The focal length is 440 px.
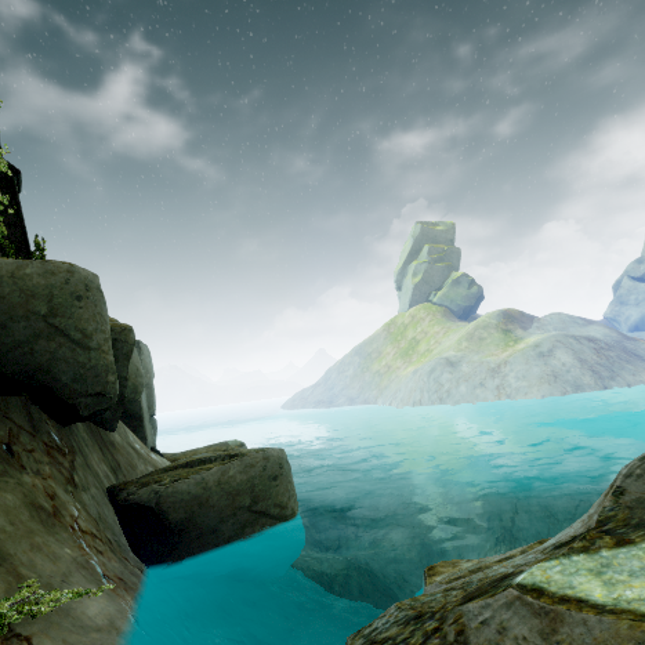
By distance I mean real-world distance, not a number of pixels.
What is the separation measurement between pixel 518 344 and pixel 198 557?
3690 centimetres

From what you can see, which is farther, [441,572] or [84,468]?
[84,468]

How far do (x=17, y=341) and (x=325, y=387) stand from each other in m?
58.0

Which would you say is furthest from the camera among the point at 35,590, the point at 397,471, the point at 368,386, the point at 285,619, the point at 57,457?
the point at 368,386

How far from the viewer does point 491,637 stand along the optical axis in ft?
6.12

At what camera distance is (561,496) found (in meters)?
22.5

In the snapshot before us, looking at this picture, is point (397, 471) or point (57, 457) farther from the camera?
point (397, 471)

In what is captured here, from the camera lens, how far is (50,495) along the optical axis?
6061 mm

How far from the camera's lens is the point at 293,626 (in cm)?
788

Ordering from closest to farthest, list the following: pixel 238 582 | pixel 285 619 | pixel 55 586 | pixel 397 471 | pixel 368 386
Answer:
pixel 55 586 < pixel 285 619 < pixel 238 582 < pixel 397 471 < pixel 368 386

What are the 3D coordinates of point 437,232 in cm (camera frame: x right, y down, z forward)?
(1697, -1299, 7018)

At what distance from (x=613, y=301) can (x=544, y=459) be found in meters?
47.7

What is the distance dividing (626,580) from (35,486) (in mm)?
6951

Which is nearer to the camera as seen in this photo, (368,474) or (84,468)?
(84,468)

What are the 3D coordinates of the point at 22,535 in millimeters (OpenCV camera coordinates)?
(-3801, 2703, 5068)

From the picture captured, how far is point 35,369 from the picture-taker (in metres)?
6.63

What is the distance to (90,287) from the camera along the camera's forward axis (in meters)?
7.48

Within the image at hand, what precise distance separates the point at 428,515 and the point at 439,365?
1663 centimetres

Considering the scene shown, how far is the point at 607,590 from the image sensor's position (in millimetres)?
1861

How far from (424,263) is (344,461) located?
37.8m

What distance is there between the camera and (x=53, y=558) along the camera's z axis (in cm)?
510

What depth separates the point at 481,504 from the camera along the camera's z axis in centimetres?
2371

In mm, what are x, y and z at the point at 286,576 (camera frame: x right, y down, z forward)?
(-925, 6475, 10530)
